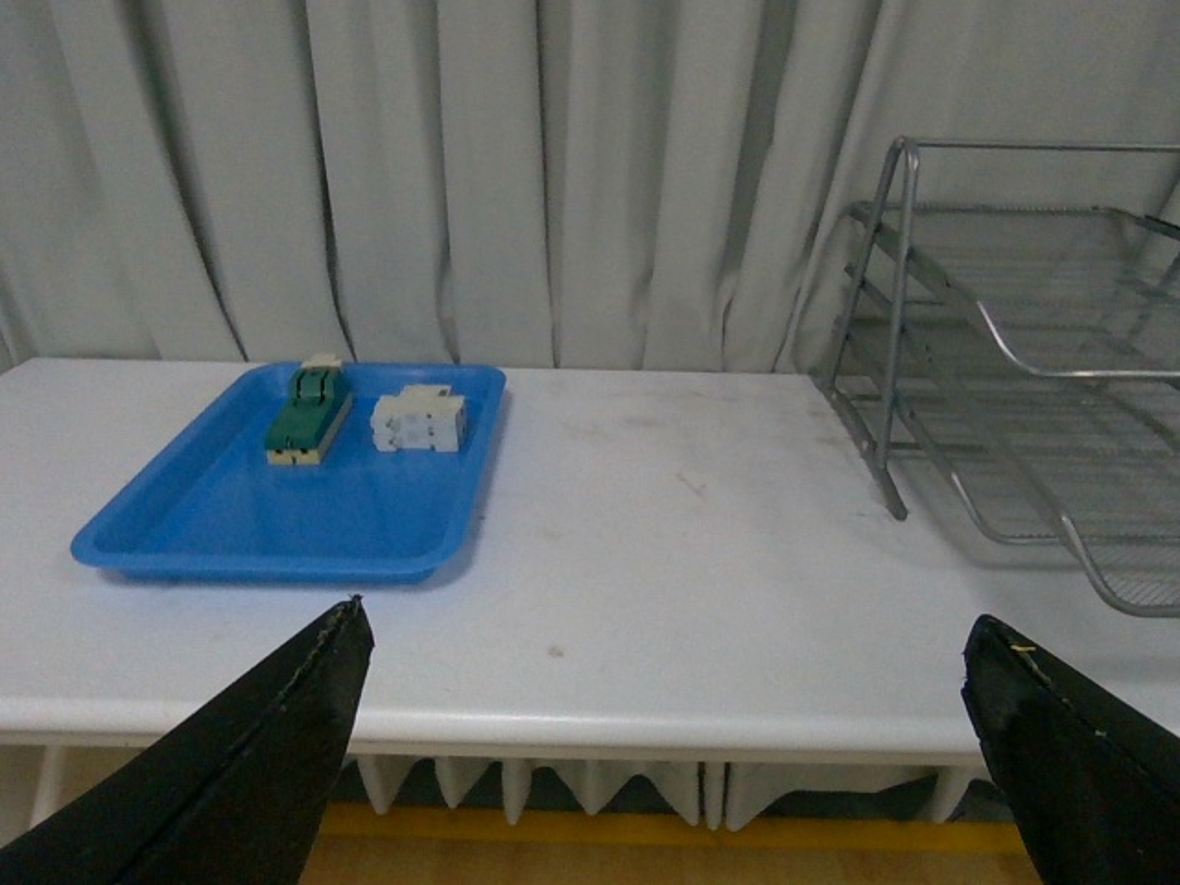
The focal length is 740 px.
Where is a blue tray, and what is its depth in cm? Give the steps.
Position in the image: (222, 528)
Endpoints: (139, 473), (485, 473)
Span in the image = 485 - 139 = 346 px
Physical span: about 26.1 cm
Depth = focal length * physical span / span in the image = 740 * 26.1 / 346 = 55.8 cm
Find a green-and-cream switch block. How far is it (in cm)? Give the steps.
Position in the image: (308, 410)
Endpoints: (287, 404), (341, 428)
Span in the image = sqrt((341 - 287)^2 + (428 - 404)^2) = 59 px
Physical span: about 5.2 cm
Depth = focal length * physical span / span in the image = 740 * 5.2 / 59 = 65.2 cm
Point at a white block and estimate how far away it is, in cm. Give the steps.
Position in the image: (417, 417)
Endpoints: (371, 418), (465, 418)
Span in the image = 465 - 371 = 94 px
Physical span: about 7.9 cm
Depth = focal length * physical span / span in the image = 740 * 7.9 / 94 = 62.2 cm
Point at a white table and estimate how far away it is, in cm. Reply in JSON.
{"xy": [644, 554], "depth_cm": 52.7}
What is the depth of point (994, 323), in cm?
44.9
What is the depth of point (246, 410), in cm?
68.3
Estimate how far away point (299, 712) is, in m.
0.08
